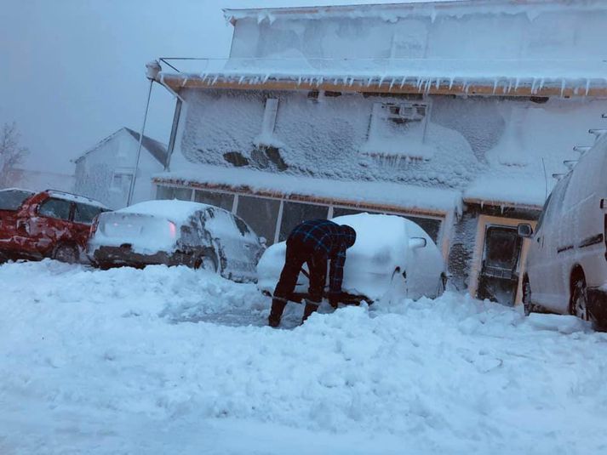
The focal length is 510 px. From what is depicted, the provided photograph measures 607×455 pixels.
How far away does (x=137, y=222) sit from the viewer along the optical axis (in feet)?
23.4

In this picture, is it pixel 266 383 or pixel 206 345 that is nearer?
pixel 266 383

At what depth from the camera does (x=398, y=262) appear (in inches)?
221

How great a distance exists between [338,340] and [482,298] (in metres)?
8.41

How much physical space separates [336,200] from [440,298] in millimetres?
6188

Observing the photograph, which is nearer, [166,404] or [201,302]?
[166,404]

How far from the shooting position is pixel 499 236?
11438mm

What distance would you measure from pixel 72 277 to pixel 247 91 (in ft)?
29.5

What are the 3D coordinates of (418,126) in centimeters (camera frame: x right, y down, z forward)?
(278, -245, 1241)

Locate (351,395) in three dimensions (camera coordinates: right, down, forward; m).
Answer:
(0.28, 1.00, 3.04)

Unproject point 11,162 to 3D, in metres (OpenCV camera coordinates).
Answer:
(-33.30, -7.47, 58.47)

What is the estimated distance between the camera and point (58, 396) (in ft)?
9.53

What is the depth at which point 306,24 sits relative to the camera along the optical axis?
1499 centimetres

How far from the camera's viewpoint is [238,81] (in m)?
13.5

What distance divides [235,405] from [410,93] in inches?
430

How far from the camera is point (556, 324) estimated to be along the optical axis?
4.59 metres

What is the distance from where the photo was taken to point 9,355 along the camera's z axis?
353 cm

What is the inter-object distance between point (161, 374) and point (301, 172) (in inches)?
398

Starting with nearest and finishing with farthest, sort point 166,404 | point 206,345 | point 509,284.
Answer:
1. point 166,404
2. point 206,345
3. point 509,284

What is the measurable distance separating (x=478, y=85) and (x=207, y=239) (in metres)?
7.46

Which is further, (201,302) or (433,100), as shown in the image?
(433,100)

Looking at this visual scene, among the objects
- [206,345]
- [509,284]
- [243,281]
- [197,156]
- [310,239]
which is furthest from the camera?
[197,156]

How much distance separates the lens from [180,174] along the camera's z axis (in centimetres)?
1386
